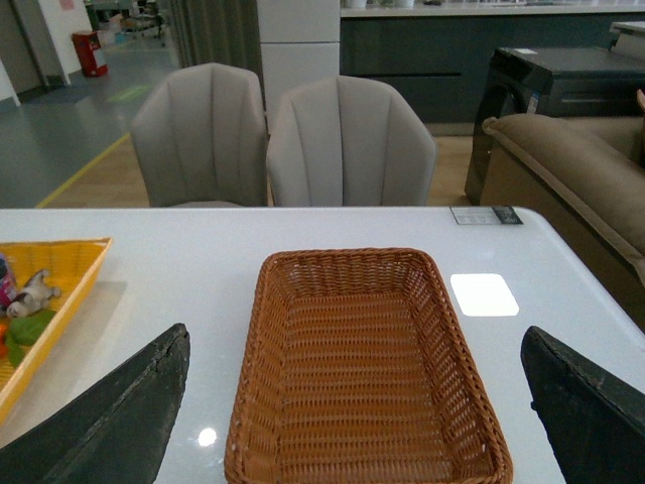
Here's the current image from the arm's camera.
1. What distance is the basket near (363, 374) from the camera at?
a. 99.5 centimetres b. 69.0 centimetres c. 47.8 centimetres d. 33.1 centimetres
c
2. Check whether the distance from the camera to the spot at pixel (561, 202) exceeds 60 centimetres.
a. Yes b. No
a
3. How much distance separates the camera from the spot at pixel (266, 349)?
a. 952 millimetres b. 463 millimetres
b
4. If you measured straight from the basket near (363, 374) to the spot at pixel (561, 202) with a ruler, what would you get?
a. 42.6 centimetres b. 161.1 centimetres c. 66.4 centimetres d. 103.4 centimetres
d
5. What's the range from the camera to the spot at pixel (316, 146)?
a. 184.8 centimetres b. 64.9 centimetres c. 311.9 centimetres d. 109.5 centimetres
d
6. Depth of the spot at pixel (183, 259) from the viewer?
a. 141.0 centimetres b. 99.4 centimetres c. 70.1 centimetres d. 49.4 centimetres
c
